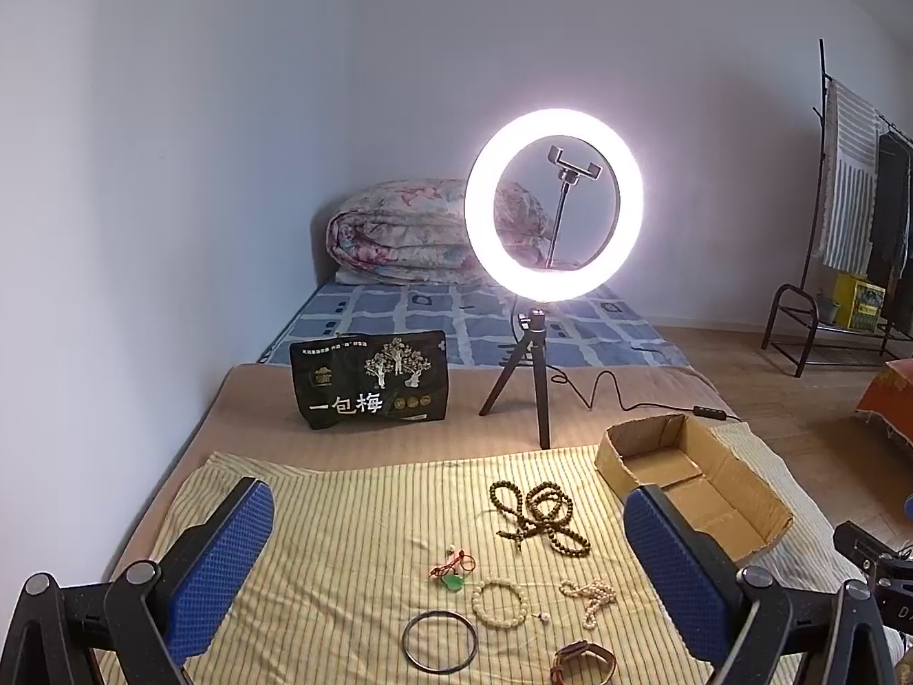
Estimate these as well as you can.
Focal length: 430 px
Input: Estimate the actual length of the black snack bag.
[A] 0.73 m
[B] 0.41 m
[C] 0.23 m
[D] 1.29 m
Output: [C] 0.23 m
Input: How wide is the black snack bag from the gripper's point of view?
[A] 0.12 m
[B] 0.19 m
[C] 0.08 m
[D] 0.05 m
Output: [A] 0.12 m
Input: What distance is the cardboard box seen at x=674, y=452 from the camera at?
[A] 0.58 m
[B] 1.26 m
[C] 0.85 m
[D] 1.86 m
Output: [A] 0.58 m
